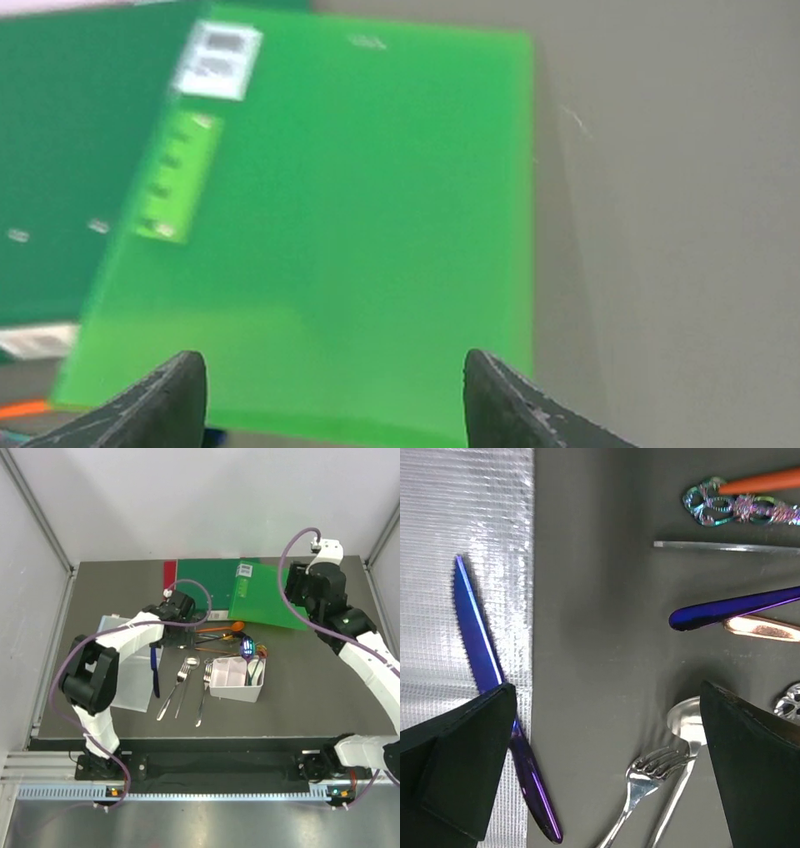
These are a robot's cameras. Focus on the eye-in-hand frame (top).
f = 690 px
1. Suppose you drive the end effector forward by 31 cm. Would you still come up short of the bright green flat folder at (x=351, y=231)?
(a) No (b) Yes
a
